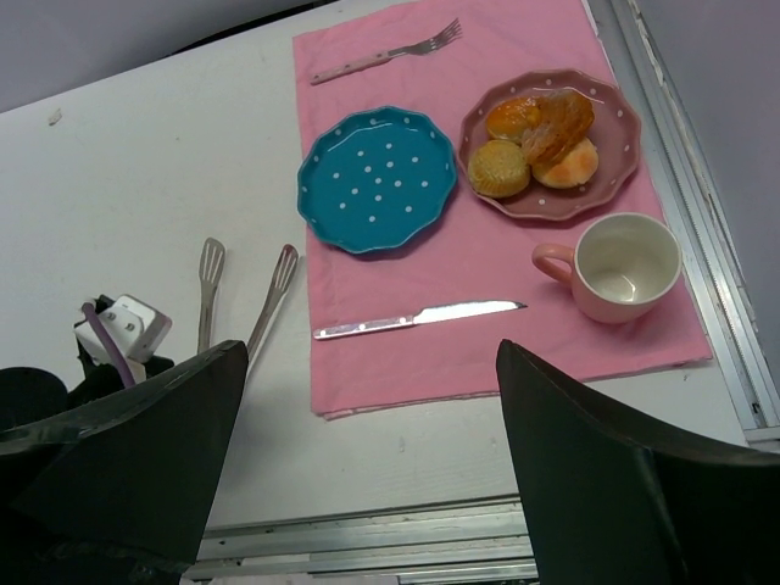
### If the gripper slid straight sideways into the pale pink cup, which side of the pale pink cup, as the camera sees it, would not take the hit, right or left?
Right.

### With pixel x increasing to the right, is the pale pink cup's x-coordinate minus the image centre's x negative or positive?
Positive.

